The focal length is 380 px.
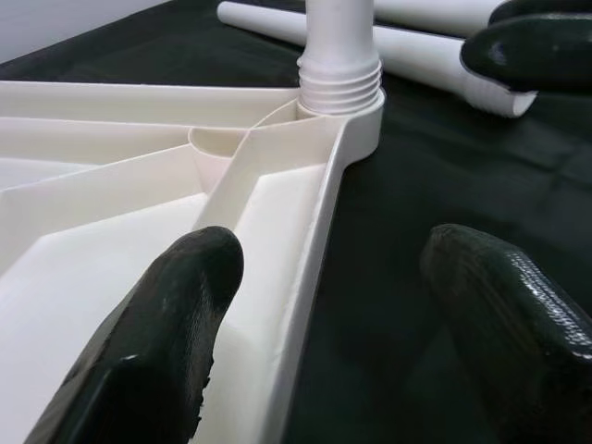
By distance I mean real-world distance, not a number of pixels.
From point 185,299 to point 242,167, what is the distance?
0.16 metres

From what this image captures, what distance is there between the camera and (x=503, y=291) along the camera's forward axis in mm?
67

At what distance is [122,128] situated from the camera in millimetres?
247

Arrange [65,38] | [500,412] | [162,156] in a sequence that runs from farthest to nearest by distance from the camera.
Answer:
[65,38] > [162,156] > [500,412]

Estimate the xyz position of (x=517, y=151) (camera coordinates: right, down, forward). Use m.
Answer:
(0.156, -0.049, 0.268)

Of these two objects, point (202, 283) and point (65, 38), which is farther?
point (65, 38)

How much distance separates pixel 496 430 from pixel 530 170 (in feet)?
0.75

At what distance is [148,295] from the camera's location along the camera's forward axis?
0.212 ft

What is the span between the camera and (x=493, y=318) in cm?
6.8

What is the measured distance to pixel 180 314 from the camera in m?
0.06

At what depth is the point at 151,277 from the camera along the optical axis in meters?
0.07

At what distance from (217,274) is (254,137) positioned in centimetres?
15.9

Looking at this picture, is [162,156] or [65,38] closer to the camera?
[162,156]

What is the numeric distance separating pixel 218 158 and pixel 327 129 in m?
0.07

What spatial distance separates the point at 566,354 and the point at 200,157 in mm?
205

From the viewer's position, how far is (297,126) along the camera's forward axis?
0.23 metres

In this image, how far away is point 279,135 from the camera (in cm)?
23.4

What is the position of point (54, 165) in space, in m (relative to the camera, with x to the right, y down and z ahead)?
(-0.180, -0.039, 0.271)

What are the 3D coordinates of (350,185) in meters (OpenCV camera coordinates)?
(0.034, -0.023, 0.255)

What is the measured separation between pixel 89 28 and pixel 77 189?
39.8cm

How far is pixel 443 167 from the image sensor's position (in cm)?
26.1

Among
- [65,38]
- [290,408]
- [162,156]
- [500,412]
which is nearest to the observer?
[500,412]
